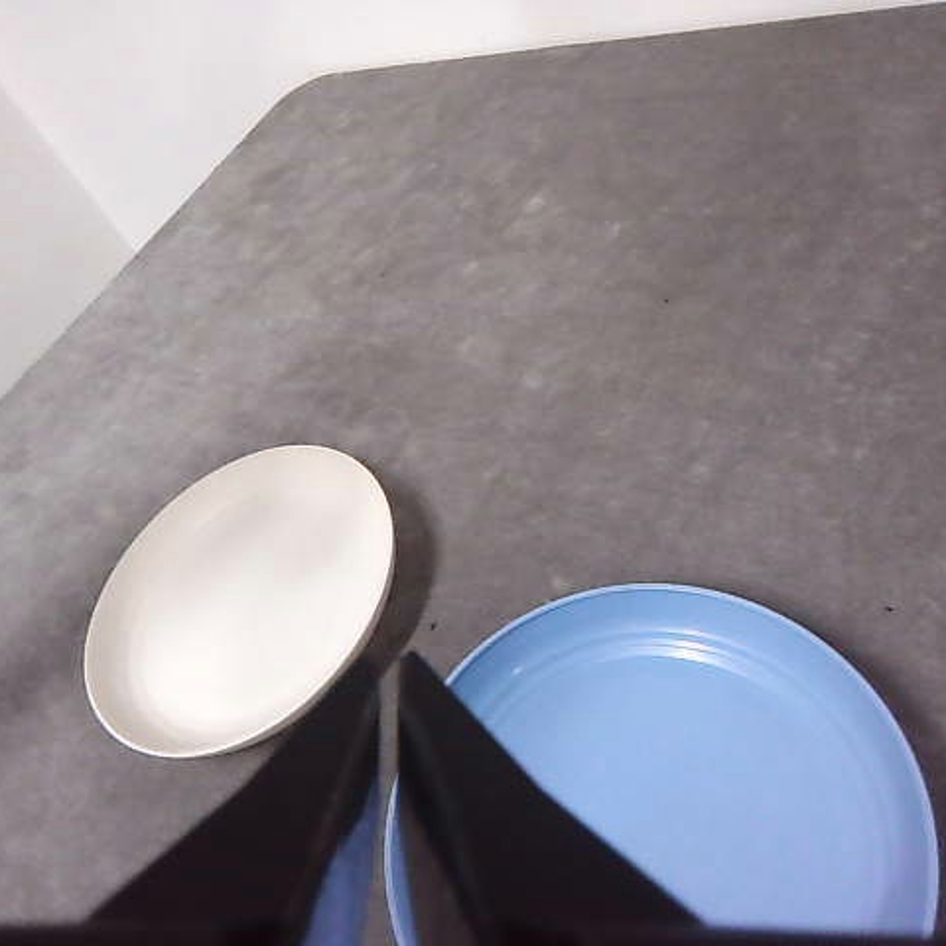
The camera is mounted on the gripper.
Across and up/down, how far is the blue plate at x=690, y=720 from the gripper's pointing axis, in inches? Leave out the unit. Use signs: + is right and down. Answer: [4.9, 6.2]
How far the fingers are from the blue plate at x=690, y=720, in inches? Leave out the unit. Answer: 11.2
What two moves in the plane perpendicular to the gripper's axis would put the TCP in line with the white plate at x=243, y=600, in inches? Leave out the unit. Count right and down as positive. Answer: [-3.2, 7.3]
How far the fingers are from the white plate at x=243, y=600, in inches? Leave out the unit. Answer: 15.9
